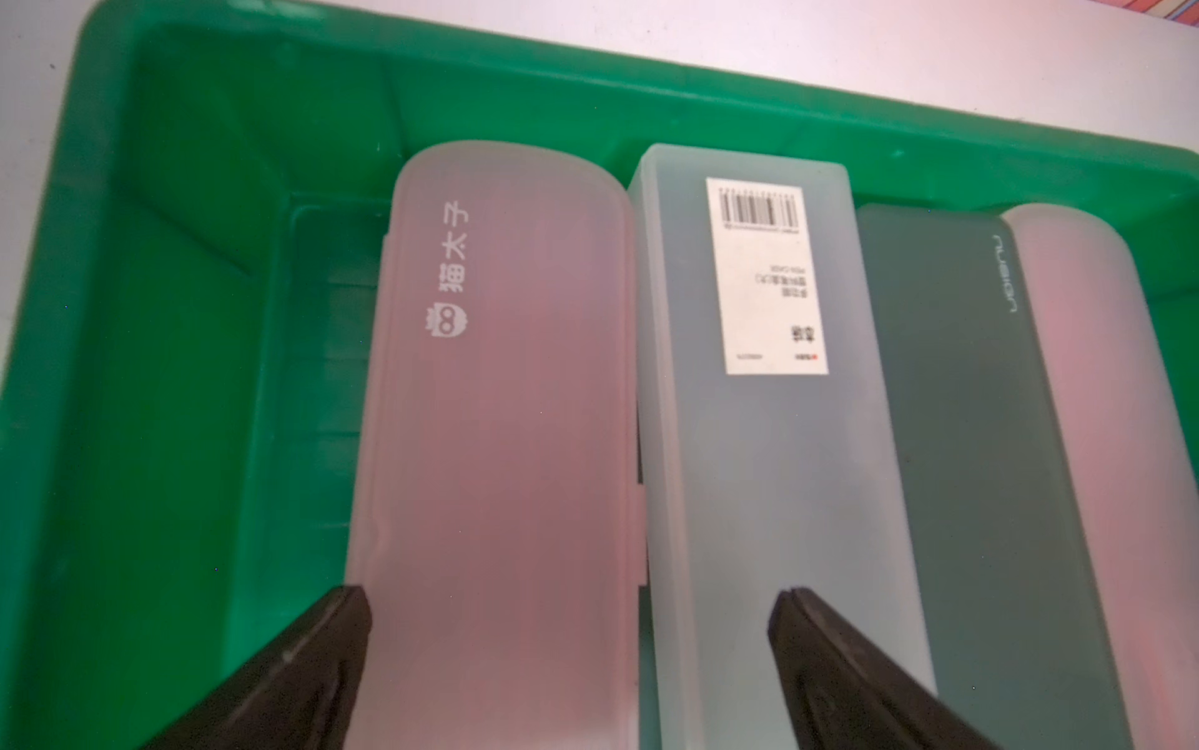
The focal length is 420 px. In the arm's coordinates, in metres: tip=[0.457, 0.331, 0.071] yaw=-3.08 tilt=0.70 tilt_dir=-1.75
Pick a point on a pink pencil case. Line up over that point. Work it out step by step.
Pink pencil case: at (501, 423)
Where the gripper would land: (583, 606)
Offset right in the picture ≈ -0.021 m
Offset up in the picture ≈ 0.041 m
Picture right, in the arm's axes = (cos(yaw), sin(yaw)) = (cos(-3.08), sin(-3.08)) = (-0.998, -0.062)
Picture up, in the arm's axes = (-sin(yaw), cos(yaw)) = (0.062, -0.998)
Move = offset right × picture right + offset up × picture up = -0.021 × (-0.998, -0.062) + 0.041 × (0.062, -0.998) = (0.024, -0.040) m
New position = tip + move = (0.457, 0.331) + (0.024, -0.040) = (0.481, 0.291) m
Length of the move = √(0.024² + (-0.040)²) = 0.047 m
Lined up to begin with (within 0.02 m)? 0.047 ≥ 0.02, so no
